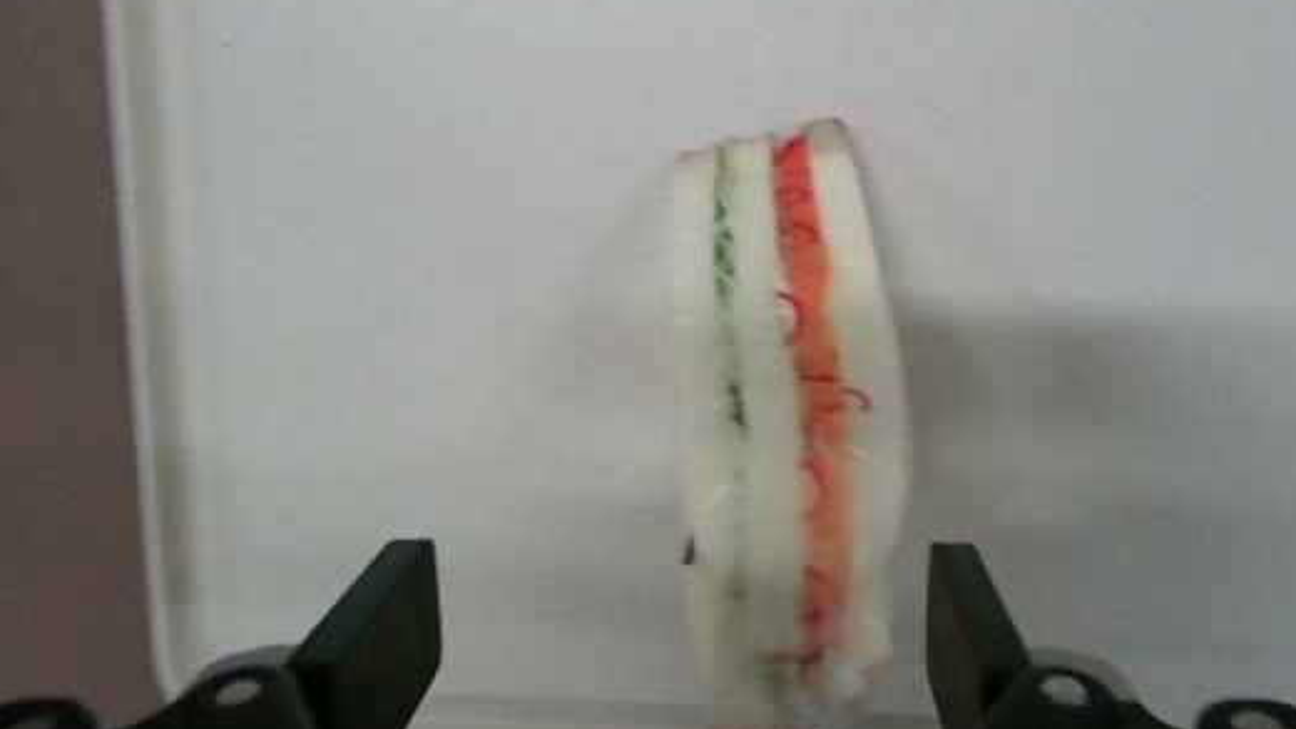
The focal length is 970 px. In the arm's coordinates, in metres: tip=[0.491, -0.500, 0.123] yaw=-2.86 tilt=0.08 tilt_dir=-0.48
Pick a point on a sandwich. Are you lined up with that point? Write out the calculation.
Sandwich: pixel (789, 449)
Spot straight below the gripper: (712, 490)
Offset right in the image ≈ 0.016 m
Offset up in the image ≈ 0.008 m
Image right, in the arm's axes = (cos(yaw), sin(yaw)) = (cos(-2.86), sin(-2.86)) = (-0.961, -0.278)
Image up, in the arm's axes = (-sin(yaw), cos(yaw)) = (0.278, -0.961)
Move = offset right * image right + offset up * image up = 0.016 * (-0.961, -0.278) + 0.008 * (0.278, -0.961) = (-0.013, -0.012) m
New position = tip + move = (0.491, -0.500) + (-0.013, -0.012) = (0.478, -0.512) m
Distance to move = sqrt((-0.013)^2 + (-0.012)^2) = 0.018 m
Lined up (within 0.02 m)? 0.018 < 0.02, so yes
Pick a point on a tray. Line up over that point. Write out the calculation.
Tray: pixel (334, 148)
Spot straight below the gripper: (712, 490)
Offset right in the image ≈ -0.114 m
Offset up in the image ≈ 0.073 m
Image right, in the arm's axes = (cos(yaw), sin(yaw)) = (cos(-2.86), sin(-2.86)) = (-0.961, -0.278)
Image up, in the arm's axes = (-sin(yaw), cos(yaw)) = (0.278, -0.961)
Move = offset right * image right + offset up * image up = -0.114 * (-0.961, -0.278) + 0.073 * (0.278, -0.961) = (0.130, -0.038) m
New position = tip + move = (0.491, -0.500) + (0.130, -0.038) = (0.621, -0.538) m
Distance to move = sqrt(0.130^2 + (-0.038)^2) = 0.135 m
Lined up before moving (within 0.02 m)? 0.135 >= 0.02, so no
